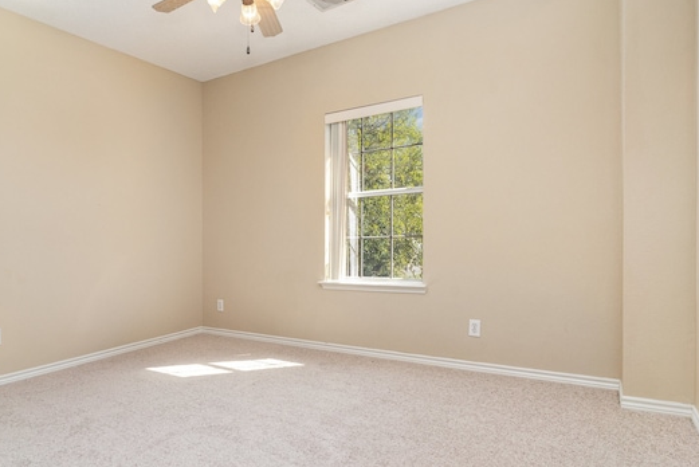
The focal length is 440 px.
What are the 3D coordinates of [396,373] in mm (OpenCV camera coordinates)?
(330, 1005, 3190)

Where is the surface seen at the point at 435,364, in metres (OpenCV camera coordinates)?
(0.64, 0.99, 3.38)

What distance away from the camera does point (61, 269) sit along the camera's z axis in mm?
3338

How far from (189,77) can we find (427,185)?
276 centimetres

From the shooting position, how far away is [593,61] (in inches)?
115

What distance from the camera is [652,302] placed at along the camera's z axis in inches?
98.6

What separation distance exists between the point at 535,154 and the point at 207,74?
321 cm

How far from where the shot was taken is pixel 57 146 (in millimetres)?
3318

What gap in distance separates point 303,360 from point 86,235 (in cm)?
205

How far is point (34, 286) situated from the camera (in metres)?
3.16

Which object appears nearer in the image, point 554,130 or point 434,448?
point 434,448

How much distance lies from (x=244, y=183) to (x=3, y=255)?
2059 millimetres

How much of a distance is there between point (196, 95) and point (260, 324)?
2.46m

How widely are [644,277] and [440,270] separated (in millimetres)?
1269

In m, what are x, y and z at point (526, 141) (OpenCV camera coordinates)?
(1.20, -0.62, 3.10)

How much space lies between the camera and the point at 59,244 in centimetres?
333

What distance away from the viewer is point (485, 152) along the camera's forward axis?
3.24 meters

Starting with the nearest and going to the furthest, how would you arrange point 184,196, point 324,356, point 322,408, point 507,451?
point 507,451
point 322,408
point 324,356
point 184,196

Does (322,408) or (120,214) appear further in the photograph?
(120,214)

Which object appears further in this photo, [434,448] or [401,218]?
[401,218]

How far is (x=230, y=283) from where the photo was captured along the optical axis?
14.6 ft

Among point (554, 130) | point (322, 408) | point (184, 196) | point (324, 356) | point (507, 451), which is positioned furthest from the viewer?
point (184, 196)

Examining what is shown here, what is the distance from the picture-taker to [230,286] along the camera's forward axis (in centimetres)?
445
